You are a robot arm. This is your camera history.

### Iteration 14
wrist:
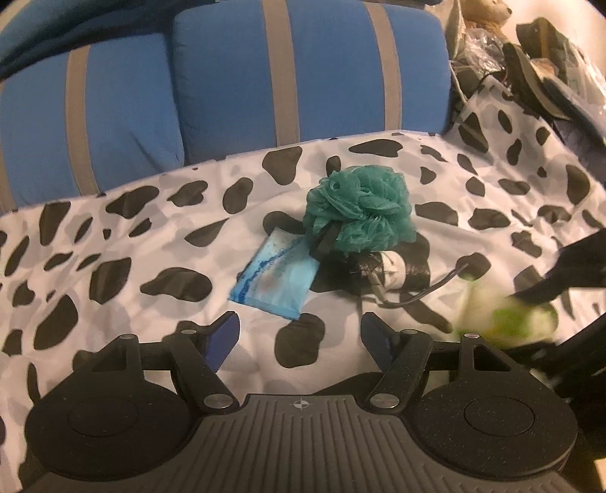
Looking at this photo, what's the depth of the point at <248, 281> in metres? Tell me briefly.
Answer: 0.300 m, roughly.
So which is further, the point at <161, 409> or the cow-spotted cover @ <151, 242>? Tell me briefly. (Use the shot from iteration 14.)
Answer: The cow-spotted cover @ <151, 242>, by depth.

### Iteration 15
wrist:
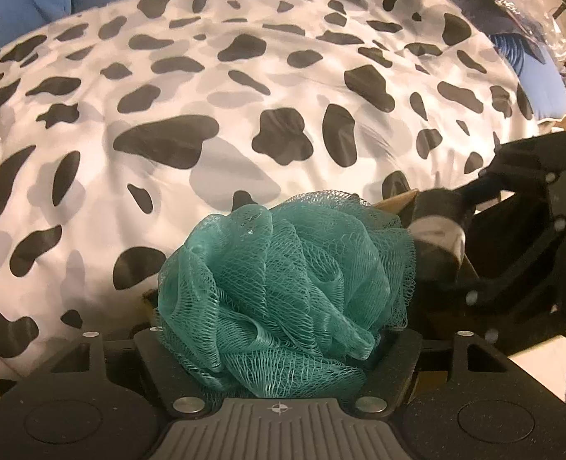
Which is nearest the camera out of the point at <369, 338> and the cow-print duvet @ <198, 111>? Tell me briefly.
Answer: Closer: the point at <369, 338>
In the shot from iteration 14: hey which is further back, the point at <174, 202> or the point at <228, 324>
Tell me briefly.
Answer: The more distant is the point at <174, 202>.
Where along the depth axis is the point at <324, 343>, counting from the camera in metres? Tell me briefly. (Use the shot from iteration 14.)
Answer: The depth is 0.250 m.
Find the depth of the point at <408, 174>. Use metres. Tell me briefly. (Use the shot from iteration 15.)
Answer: 0.344 m from the camera.
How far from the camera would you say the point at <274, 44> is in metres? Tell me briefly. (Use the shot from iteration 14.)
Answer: About 0.393 m from the camera.
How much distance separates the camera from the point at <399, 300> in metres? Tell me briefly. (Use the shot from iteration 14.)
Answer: I'd estimate 0.280 m.
